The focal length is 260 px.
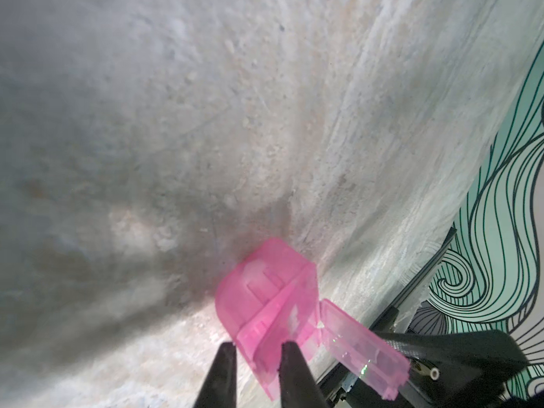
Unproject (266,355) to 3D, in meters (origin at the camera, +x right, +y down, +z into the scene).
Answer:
(-0.003, 0.053, 0.099)

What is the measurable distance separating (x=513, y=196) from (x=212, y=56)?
20.81 inches

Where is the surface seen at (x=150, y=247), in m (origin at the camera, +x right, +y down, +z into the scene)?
(-0.037, 0.012, 0.077)

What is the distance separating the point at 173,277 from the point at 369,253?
0.567ft

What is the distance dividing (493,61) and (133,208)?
0.276 meters

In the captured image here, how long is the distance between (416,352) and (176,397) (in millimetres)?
134

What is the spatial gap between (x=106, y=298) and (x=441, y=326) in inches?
27.81

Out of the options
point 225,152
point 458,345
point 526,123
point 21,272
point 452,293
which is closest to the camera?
point 21,272

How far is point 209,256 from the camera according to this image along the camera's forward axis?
96mm

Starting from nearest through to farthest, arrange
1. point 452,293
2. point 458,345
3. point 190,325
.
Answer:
point 190,325 → point 458,345 → point 452,293

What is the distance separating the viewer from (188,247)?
8.8cm

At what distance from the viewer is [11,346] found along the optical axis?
0.206 feet

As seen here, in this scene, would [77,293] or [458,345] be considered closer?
[77,293]

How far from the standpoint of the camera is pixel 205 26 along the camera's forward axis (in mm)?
61

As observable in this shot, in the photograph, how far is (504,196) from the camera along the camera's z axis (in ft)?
1.424

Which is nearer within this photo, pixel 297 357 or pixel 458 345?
pixel 297 357

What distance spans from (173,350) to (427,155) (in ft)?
0.689

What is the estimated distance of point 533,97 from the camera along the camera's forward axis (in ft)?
1.224

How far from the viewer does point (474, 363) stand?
158mm

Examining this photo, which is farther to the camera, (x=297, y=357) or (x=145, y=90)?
(x=297, y=357)

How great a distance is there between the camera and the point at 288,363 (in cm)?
8.2

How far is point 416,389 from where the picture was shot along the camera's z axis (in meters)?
0.174

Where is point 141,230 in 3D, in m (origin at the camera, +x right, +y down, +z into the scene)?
(-0.037, 0.007, 0.073)
